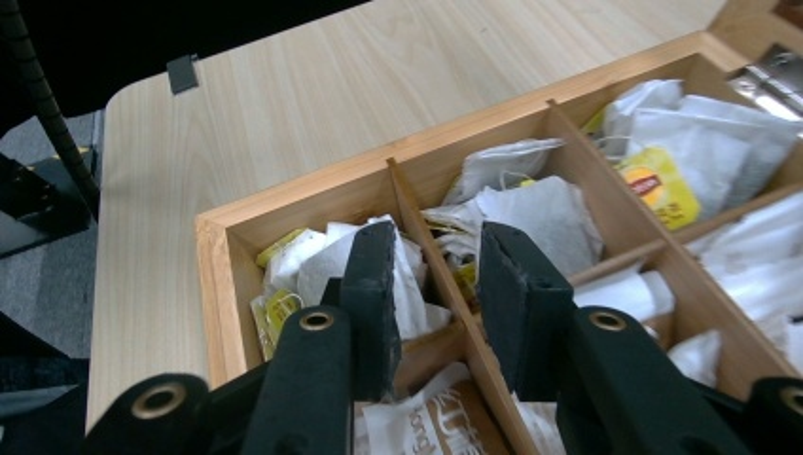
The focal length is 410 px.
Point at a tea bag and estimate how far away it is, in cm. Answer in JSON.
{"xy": [517, 158], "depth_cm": 15.9}
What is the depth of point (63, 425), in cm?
26.7
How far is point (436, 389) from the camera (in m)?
0.15
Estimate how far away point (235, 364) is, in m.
0.13
